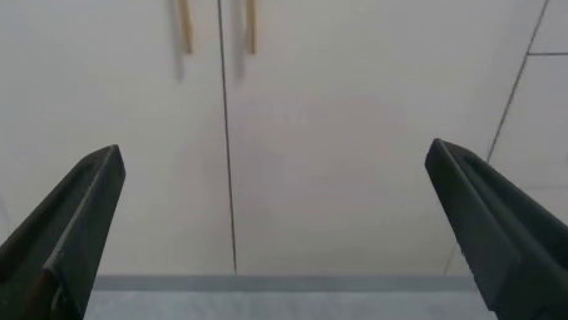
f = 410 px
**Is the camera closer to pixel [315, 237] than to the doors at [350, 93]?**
No.

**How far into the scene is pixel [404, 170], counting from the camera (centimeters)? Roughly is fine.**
68 cm.

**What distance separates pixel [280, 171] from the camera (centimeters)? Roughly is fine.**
66 cm.

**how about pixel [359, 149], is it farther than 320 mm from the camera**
Yes.

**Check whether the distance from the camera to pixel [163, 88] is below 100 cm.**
Yes.

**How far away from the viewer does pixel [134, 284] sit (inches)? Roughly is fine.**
33 in.

